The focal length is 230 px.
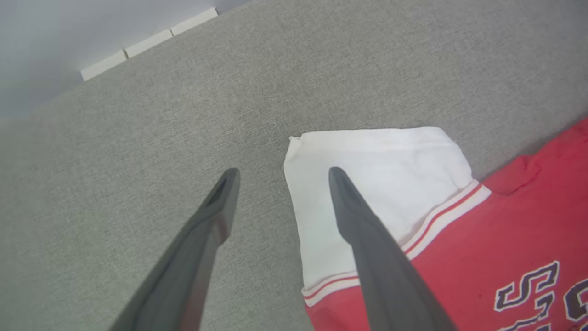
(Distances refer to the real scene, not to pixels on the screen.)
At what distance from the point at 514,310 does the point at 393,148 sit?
0.599ft

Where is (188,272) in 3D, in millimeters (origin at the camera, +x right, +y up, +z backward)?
(-29, -32, -61)

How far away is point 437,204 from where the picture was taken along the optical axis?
185 mm

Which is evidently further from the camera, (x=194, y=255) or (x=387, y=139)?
(x=387, y=139)

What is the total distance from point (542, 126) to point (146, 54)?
0.367 meters

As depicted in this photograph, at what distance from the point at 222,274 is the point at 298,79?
17.5cm

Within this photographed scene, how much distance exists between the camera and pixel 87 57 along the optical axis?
0.214m

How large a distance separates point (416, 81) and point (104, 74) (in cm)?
28.1

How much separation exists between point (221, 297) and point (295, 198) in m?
0.102

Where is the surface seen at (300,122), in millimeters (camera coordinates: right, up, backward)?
(6, 29, -191)

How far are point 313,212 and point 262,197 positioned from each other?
43 mm

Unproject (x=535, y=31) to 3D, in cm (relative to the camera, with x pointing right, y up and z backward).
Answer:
(23.2, 12.0, -20.0)

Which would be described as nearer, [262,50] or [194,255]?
[194,255]

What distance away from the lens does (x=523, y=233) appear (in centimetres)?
18.9

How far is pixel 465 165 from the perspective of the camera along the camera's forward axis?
0.189 meters

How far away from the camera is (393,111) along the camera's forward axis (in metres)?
0.192

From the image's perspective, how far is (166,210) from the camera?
18.6 cm

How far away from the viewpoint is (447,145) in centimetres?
18.7

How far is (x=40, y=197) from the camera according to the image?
0.188m

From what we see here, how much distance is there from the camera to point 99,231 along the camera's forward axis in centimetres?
18.5
